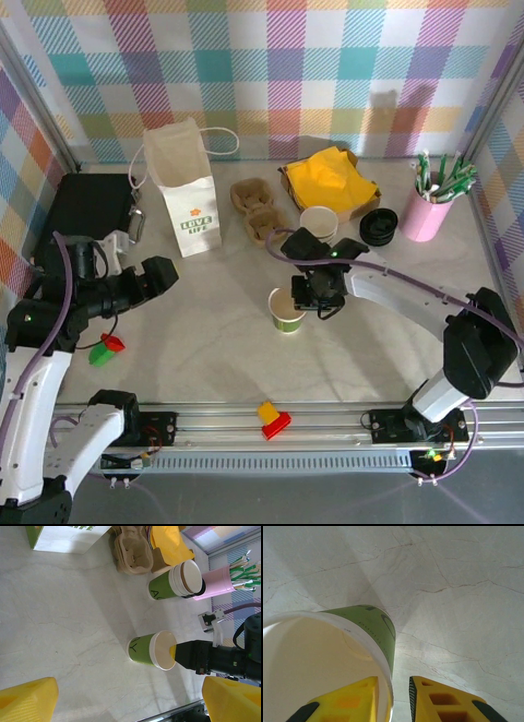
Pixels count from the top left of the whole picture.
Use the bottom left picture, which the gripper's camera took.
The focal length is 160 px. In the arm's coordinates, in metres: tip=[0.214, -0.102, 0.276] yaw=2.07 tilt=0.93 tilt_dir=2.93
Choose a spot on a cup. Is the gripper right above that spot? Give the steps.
Cup: at (148, 650)
Going straight down, the gripper lands at: (33, 666)
Error right in the image ≈ 0.198 m
Error up in the image ≈ 0.030 m
Image right, in the arm's axes = (cos(yaw), sin(yaw)) = (cos(2.07), sin(2.07)) = (-0.479, 0.878)
Image up, in the arm's axes = (-sin(yaw), cos(yaw)) = (-0.878, -0.479)
Move = error right · image right + error up · image up = 0.198 · (-0.479, 0.878) + 0.030 · (-0.878, -0.479) = (-0.121, 0.159) m
Target = tip + move = (0.214, -0.102) + (-0.121, 0.159) = (0.093, 0.057) m
Distance to move = √((-0.121)² + 0.159²) = 0.200 m
Lined up (within 0.02 m)? 0.200 ≥ 0.02, so no
